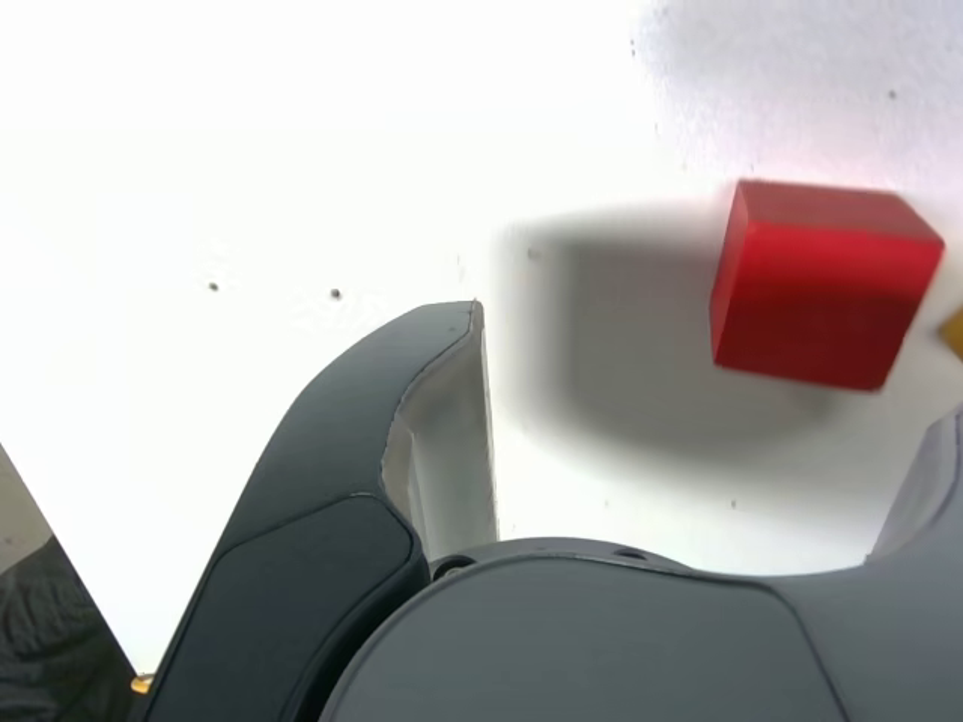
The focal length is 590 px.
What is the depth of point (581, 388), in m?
0.216
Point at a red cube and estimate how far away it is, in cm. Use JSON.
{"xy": [820, 285], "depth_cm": 13.2}
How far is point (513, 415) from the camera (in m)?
0.231
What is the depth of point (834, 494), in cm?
20.7
